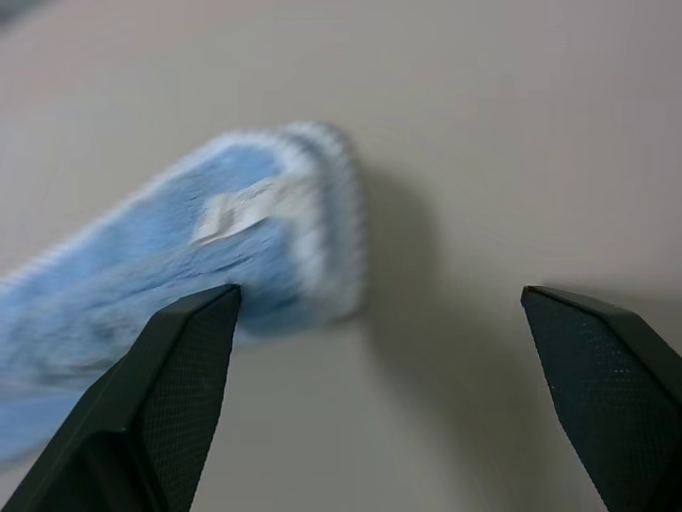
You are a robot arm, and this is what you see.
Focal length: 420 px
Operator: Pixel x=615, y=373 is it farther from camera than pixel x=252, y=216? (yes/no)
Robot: No.
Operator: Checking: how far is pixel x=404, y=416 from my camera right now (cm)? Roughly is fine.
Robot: 11
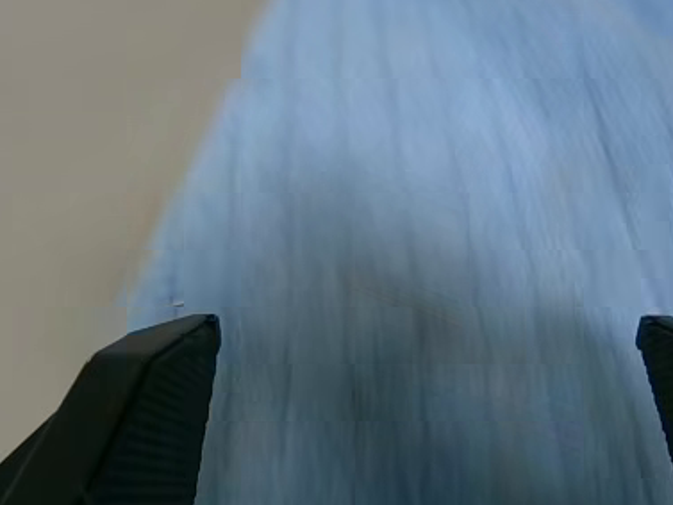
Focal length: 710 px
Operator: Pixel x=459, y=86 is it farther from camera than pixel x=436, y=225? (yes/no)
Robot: Yes.
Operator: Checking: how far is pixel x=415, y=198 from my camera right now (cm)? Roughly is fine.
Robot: 14
